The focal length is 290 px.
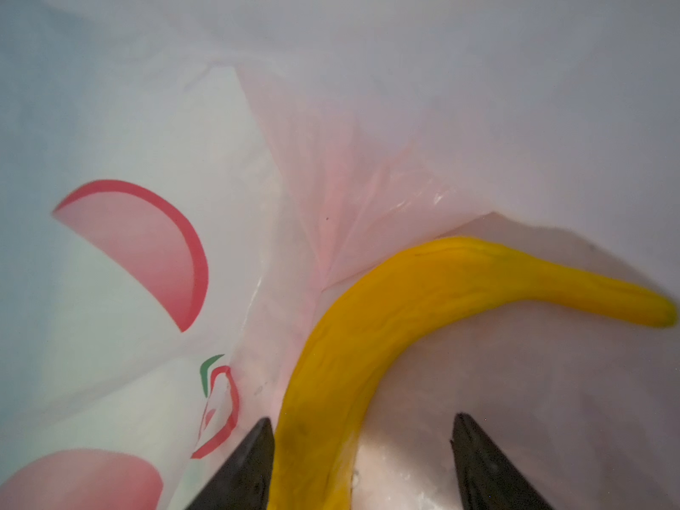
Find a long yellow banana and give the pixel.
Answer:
(386, 318)

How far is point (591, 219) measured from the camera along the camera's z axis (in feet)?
0.280

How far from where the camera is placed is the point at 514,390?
0.298 feet

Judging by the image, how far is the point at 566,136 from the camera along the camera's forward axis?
92mm

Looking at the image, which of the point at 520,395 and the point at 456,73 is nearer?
the point at 520,395

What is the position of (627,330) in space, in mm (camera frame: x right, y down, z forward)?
(85, 21, 77)

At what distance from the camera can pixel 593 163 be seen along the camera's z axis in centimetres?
8.7

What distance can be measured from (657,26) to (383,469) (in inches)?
6.62

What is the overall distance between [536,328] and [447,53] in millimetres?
106

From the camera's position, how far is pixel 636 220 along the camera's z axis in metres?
0.080

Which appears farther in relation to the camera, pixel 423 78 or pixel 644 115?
pixel 423 78

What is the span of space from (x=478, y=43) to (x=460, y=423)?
130 millimetres

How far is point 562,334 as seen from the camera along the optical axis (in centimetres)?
8.6

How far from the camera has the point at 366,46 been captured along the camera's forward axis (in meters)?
0.140

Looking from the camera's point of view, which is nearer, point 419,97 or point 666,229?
point 666,229

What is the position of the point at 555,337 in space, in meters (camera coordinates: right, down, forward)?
(0.070, 0.025, 0.087)

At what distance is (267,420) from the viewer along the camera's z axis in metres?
0.091

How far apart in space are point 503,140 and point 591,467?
103 millimetres
